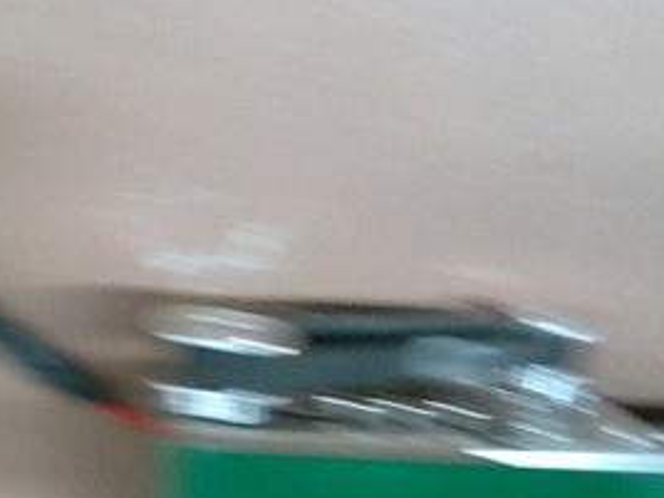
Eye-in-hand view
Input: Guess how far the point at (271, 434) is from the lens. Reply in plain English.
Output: The z-distance from the camera to the point at (271, 434) is 22.9 cm.
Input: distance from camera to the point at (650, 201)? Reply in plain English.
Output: Looking through the camera, the point at (650, 201) is about 31.6 cm away.
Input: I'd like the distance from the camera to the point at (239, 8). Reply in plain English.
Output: The point at (239, 8) sits 26.9 cm from the camera.
